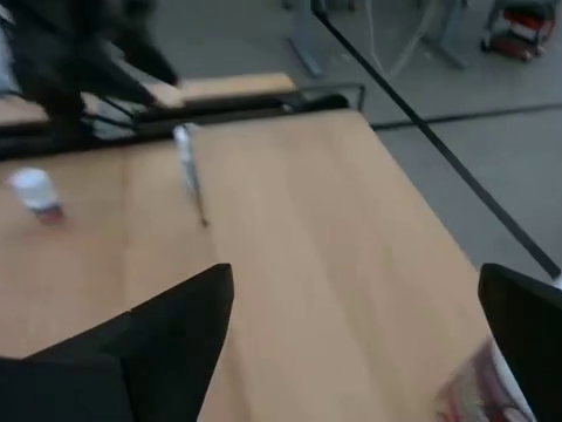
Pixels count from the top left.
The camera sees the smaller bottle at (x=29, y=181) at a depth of 426 mm.
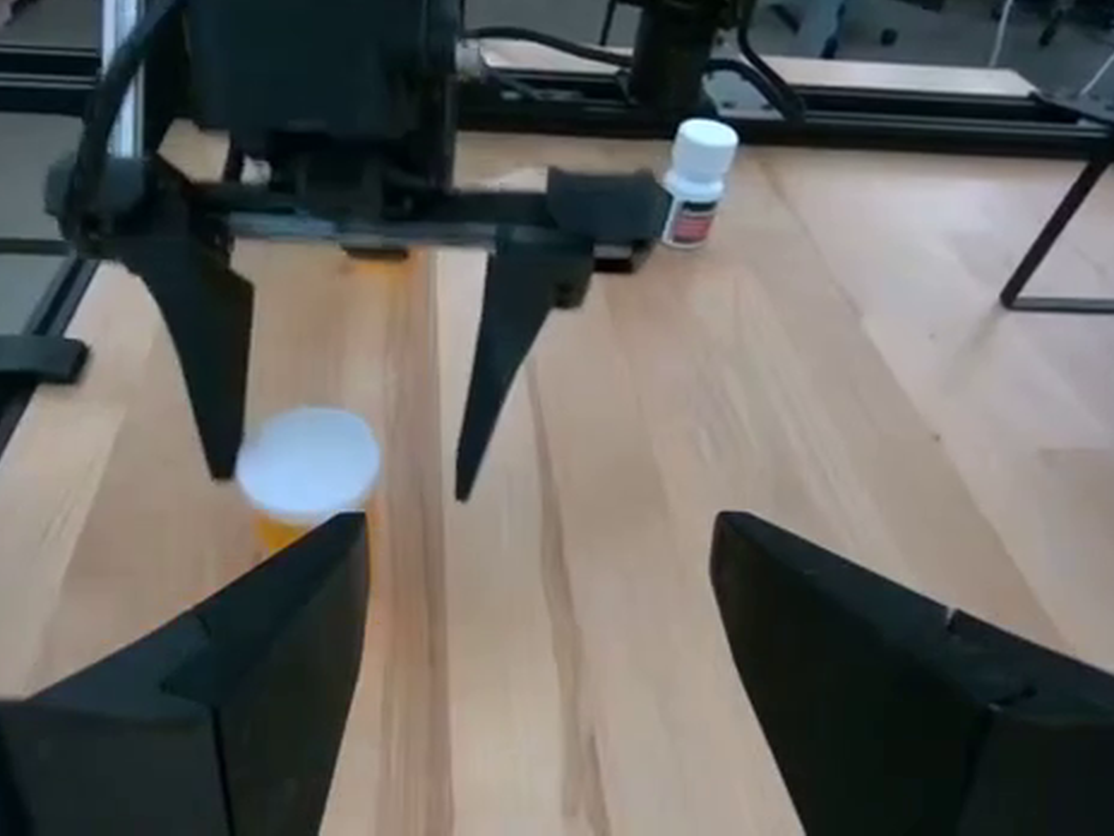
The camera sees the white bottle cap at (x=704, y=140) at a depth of 424 mm.
